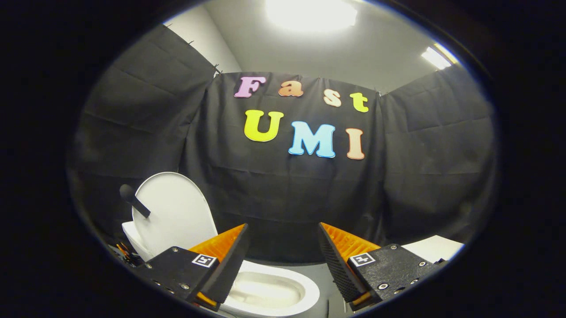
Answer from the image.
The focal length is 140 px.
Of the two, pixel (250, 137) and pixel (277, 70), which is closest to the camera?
Pixel (250, 137) is closer to the camera.
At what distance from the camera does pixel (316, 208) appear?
Estimated at 104.0 centimetres.
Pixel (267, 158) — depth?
About 108.8 centimetres from the camera.
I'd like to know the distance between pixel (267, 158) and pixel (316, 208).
Estimated: 57.1 centimetres.
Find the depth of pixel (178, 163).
About 94.5 centimetres from the camera.
